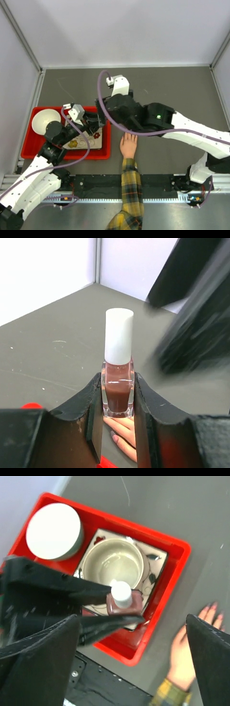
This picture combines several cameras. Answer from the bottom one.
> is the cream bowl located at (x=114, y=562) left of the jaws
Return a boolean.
True
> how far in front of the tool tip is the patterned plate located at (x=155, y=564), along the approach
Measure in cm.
26.7 cm.
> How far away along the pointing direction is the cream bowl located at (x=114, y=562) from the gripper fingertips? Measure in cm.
28.5 cm.
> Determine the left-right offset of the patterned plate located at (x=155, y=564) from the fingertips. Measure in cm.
Right 4.6 cm.
